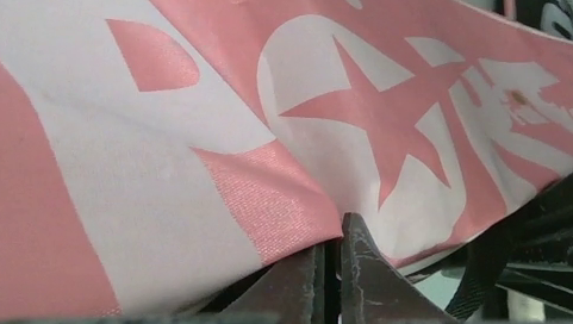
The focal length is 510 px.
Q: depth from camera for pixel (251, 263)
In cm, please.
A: Approximately 10.8 cm
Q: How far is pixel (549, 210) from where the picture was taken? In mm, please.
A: Approximately 215 mm
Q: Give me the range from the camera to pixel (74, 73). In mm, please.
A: Approximately 130 mm
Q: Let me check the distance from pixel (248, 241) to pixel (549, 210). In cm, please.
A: Approximately 16.2 cm
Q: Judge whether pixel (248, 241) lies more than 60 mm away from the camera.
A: Yes
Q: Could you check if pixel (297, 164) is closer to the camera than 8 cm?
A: No
